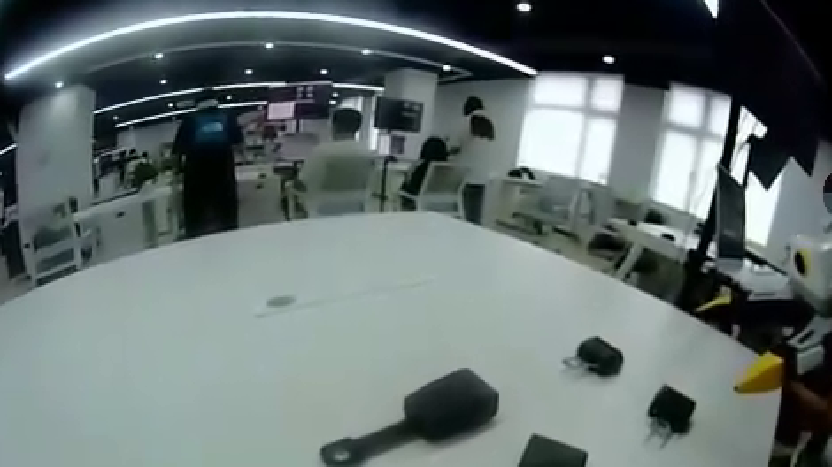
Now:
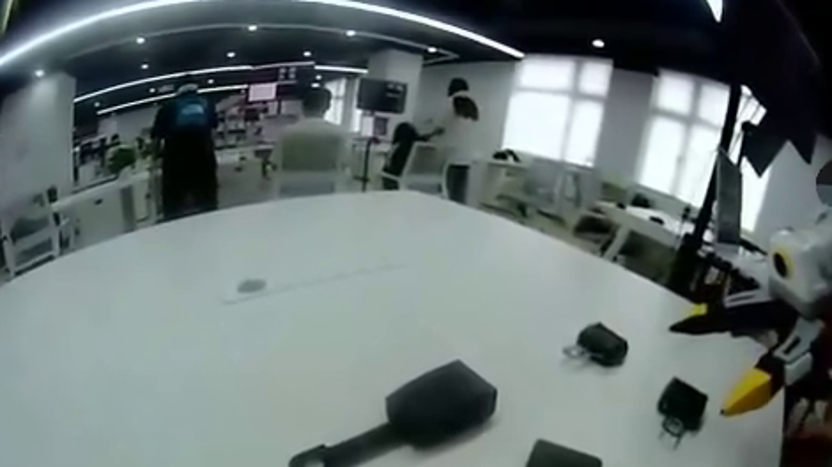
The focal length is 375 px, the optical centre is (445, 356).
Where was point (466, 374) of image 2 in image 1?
[473, 380]
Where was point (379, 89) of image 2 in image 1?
[395, 108]
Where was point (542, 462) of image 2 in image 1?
[535, 453]
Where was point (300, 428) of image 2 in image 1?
[328, 424]
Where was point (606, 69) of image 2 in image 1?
[617, 85]
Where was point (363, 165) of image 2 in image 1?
[381, 183]
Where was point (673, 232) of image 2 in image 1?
[684, 248]
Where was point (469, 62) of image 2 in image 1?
[483, 80]
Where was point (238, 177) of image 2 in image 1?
[258, 194]
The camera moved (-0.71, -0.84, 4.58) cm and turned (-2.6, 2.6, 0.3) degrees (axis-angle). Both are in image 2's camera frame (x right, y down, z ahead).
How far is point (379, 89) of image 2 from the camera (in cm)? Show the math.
Match in image 1: (395, 108)
Lens distortion: too large to triangulate
Depth ≈ 318.4 cm
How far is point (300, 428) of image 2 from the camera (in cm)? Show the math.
Match in image 1: (328, 424)
Lens distortion: too large to triangulate
Depth ≈ 25.9 cm
